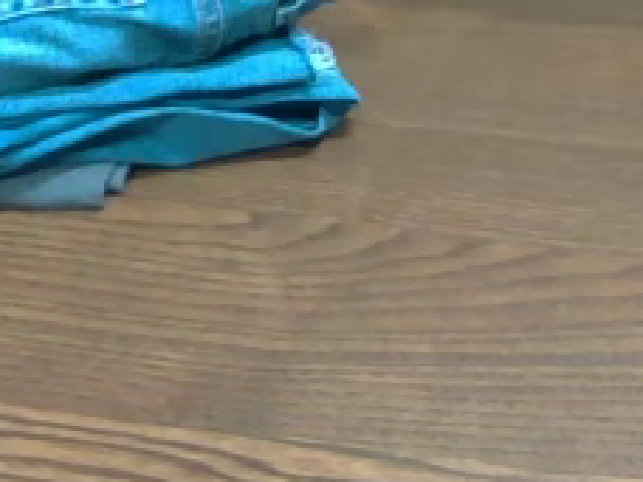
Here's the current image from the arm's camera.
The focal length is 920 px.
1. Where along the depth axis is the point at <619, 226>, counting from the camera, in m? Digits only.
0.410
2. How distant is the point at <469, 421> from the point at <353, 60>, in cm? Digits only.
27.6
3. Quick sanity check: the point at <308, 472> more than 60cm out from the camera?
no
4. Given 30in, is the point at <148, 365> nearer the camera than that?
yes
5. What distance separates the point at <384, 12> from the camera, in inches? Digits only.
23.4
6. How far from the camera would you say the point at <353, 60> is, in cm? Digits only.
53.5
